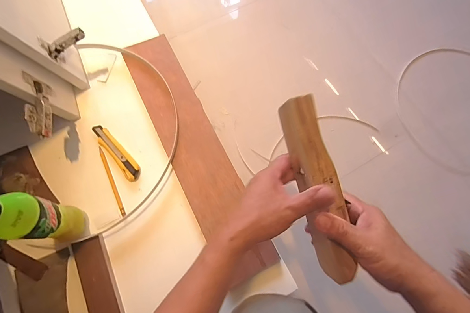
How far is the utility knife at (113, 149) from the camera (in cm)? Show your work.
Opposite edges: (96, 125), (138, 179)
Physical size across the line of sight ≈ 14.2 cm
Size in the image = √((138 − 96)² + (179 − 125)²) = 68 px
Focal length ≈ 280 px
Distance = focal length × physical size ÷ size in the image = 280 × 14.2 ÷ 68 = 58.5 cm
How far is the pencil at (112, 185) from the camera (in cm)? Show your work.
Opposite edges: (99, 146), (124, 216)
Physical size across the line of sight ≈ 15.0 cm
Size in the image = √((124 − 99)² + (216 − 146)²) = 74 px
Distance = focal length × physical size ÷ size in the image = 280 × 15.0 ÷ 74 = 56.8 cm
